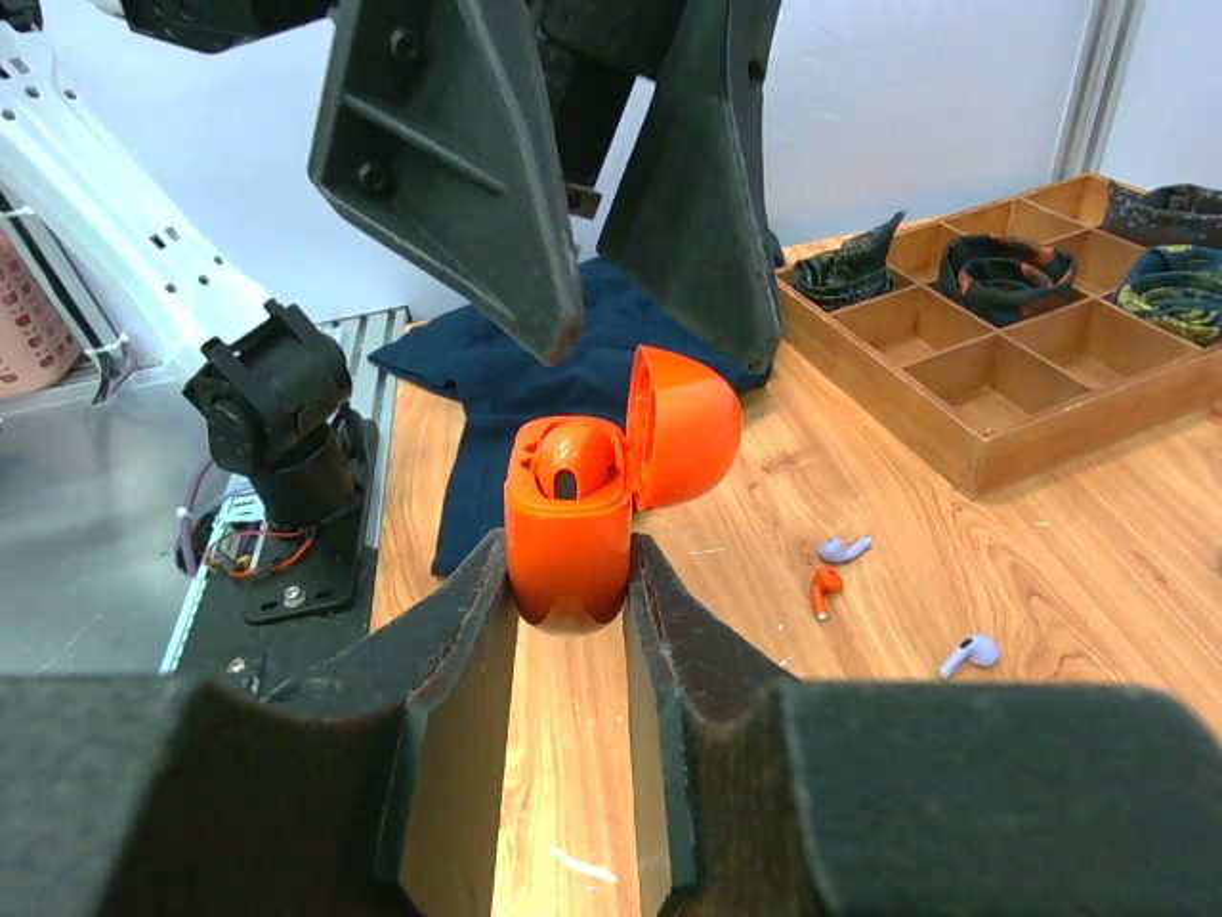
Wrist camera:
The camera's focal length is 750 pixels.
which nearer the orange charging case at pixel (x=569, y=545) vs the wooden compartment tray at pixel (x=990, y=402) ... The orange charging case.
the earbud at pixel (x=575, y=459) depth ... 0.11 m.
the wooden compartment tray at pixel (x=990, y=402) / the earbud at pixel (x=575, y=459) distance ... 0.50 m.
